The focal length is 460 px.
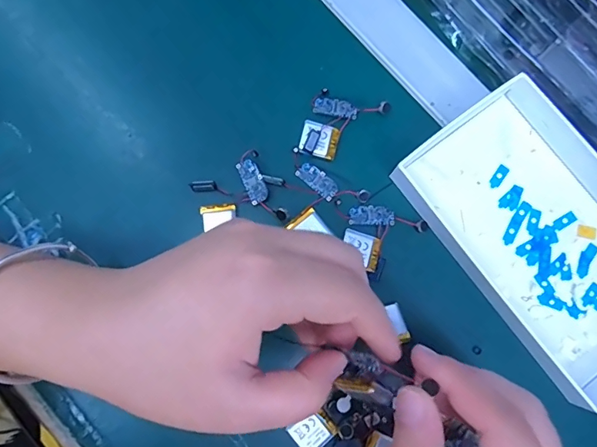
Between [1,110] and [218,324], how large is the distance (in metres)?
0.232

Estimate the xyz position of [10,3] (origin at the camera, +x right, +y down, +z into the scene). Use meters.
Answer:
(-0.189, -0.144, 0.301)

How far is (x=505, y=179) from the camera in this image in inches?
11.37

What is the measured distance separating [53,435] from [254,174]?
0.188m

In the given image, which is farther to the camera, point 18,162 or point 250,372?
point 18,162

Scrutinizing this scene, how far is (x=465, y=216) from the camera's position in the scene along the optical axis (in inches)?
11.26

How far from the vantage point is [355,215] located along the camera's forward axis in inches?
11.18

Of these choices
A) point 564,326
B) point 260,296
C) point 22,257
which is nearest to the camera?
point 260,296

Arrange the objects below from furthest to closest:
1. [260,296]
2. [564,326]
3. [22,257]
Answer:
[564,326] > [22,257] > [260,296]

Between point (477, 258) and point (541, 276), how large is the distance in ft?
0.133

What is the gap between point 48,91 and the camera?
0.963ft

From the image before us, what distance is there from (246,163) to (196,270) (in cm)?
12.8

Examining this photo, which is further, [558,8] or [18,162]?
[18,162]

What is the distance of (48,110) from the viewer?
0.957ft

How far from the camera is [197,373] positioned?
0.158 metres

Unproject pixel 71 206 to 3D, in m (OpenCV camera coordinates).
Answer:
(-0.140, -0.011, 0.282)

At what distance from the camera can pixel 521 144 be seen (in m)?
0.291

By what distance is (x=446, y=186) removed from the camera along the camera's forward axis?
28.8 cm

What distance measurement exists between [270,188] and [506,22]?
6.96 inches

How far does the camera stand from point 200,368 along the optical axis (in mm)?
158

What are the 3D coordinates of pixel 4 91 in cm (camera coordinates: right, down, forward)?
(-18.7, -8.4, 29.2)
